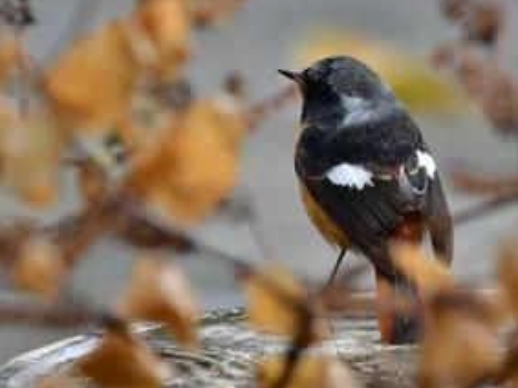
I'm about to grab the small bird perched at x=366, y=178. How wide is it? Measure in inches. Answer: approx. 2.4 inches
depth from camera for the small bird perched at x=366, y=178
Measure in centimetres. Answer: approx. 134.4 centimetres
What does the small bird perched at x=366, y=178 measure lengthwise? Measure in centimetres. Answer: approx. 13.0 centimetres
